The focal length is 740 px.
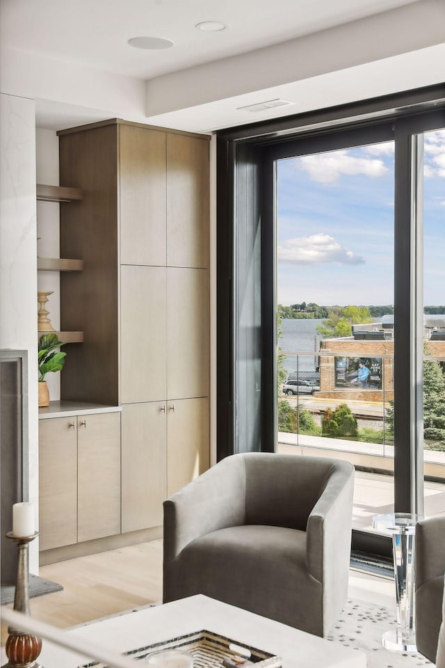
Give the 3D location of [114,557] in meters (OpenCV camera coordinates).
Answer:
(-0.53, 1.10, 3.60)

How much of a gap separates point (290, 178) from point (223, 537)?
76.9 inches

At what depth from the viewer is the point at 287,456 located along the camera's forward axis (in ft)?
9.93

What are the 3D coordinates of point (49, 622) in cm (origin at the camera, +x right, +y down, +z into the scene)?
(-66, 110, 280)

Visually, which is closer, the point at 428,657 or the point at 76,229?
the point at 428,657

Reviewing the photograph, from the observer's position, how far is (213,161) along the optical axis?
4.05 m

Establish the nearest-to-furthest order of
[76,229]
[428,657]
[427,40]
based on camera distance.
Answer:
1. [428,657]
2. [427,40]
3. [76,229]

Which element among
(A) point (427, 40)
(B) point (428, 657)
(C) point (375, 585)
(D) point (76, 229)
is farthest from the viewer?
(D) point (76, 229)

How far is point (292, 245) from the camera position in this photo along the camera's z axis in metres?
3.78

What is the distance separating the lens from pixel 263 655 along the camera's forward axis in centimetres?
170

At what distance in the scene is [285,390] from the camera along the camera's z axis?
3873 mm

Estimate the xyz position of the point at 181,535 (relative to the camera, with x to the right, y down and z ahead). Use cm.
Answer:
(-15, 72, 264)

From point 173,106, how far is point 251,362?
4.52 ft

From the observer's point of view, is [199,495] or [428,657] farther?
[199,495]

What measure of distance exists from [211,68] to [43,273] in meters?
1.37

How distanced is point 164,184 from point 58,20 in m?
1.22

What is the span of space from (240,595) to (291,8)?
2088mm

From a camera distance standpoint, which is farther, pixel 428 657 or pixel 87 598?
pixel 87 598

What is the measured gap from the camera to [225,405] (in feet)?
13.1

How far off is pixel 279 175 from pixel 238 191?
23 centimetres

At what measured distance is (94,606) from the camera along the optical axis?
9.64 feet

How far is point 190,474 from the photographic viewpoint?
402cm

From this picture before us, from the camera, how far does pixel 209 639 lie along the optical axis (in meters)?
1.84
